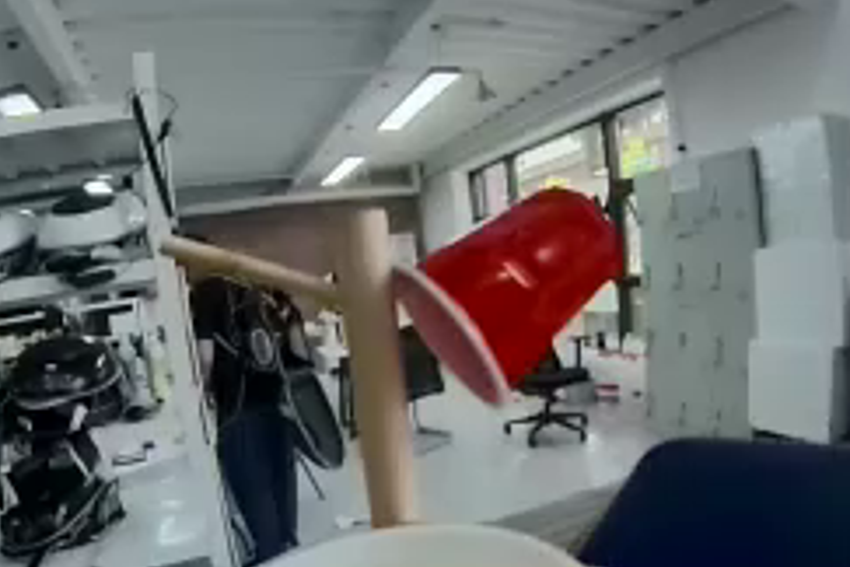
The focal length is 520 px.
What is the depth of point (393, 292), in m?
0.191
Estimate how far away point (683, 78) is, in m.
3.140
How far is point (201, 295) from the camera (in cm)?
197.0
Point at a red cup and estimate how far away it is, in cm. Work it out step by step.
Position in the image: (491, 299)
Opposite edges: (469, 233), (560, 325)
Size in the image = sqrt((560 - 469)^2 + (325 - 233)^2) = 129 px
Actual size: about 4.8 cm
Depth = focal length * actual size / size in the image = 520 * 4.8 / 129 = 19.3 cm
